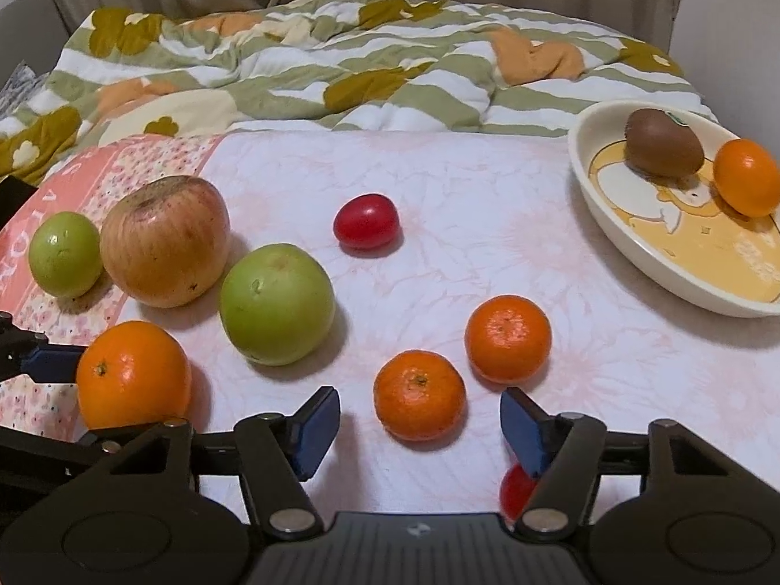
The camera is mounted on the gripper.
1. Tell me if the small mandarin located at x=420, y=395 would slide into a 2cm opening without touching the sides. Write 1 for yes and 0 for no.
0
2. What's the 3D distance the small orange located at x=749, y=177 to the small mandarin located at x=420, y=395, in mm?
roughly 260mm
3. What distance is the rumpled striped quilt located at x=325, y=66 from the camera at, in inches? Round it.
roughly 29in
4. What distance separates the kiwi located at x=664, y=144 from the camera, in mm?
roughly 243mm
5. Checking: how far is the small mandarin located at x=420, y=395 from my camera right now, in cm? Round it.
roughly 16cm
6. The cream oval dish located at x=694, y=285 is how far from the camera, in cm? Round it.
roughly 18cm
